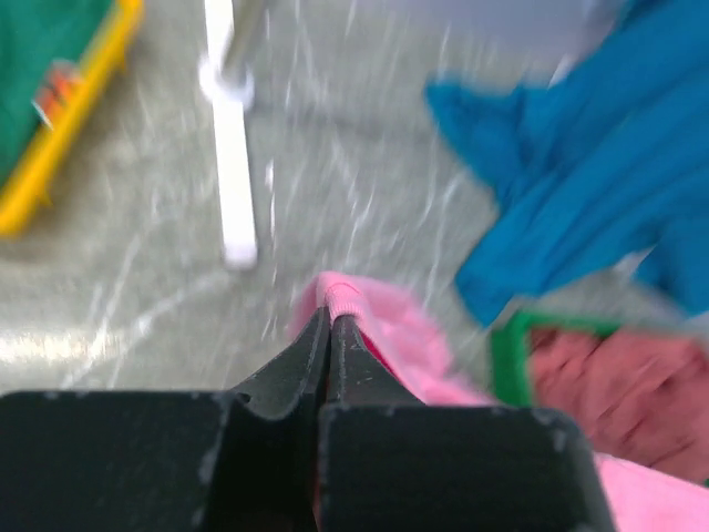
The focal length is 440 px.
- how far away is the surface at (428, 152) from the camera in this shot
Use mm.
- 558mm
- Between the surface at (19, 52) and the surface at (696, 177), which is nearer the lens?
- the surface at (19, 52)
- Compare the depth of the surface at (437, 101) and the surface at (198, 254). Which is farther?
- the surface at (437, 101)
- Depth to the surface at (106, 88), please. Use mm.
- 397mm
- How far into the scene is the surface at (192, 85), counting from the camera (mm)?
- 436mm
- Estimate, in the real 3D scene, the distance from the surface at (192, 85) to the surface at (198, 254). Use mm.
- 179mm
